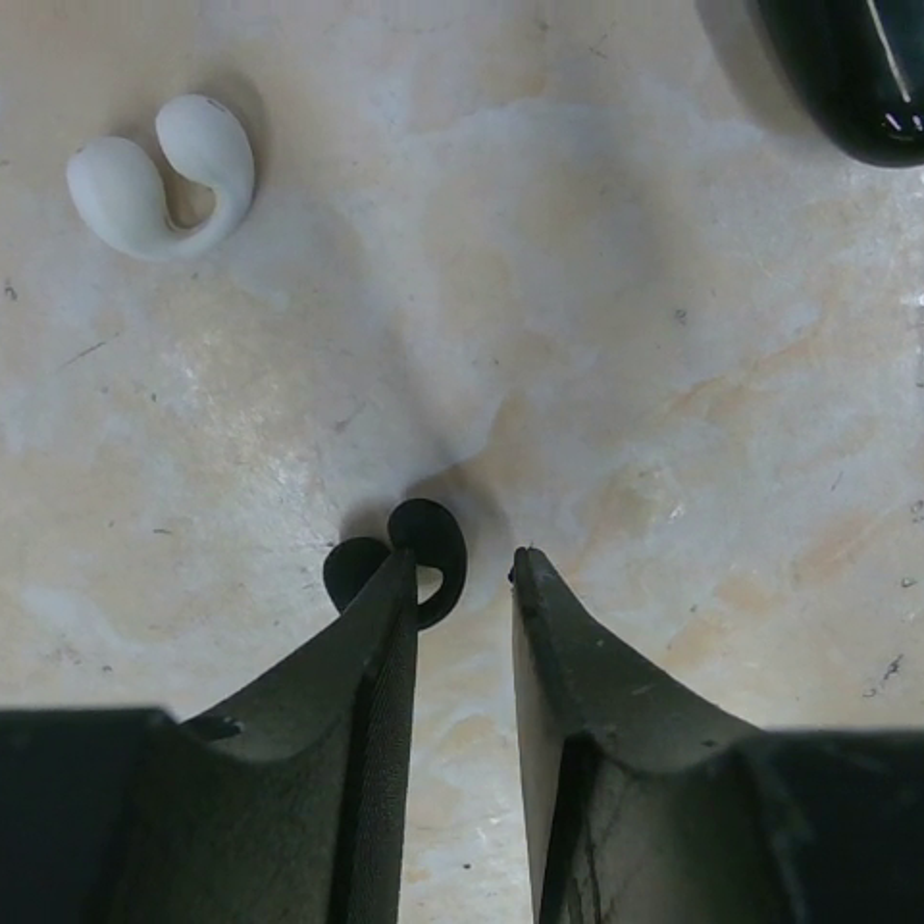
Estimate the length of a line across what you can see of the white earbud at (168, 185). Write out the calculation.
Real size ≈ 2.7 cm
Edges: (90, 226), (249, 144)
Size in pixels = √((249 − 90)² + (226 − 144)²) = 179 px
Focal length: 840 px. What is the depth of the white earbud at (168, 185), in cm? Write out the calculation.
Depth = focal length × real size / size in pixels = 840 × 2.7 / 179 = 12.7 cm
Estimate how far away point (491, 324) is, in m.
0.143
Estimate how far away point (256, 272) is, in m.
0.141
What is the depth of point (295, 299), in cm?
14.3
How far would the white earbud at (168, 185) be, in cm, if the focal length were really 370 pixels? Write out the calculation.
Depth = focal length × real size / size in pixels = 370 × 2.7 / 179 = 5.6 cm
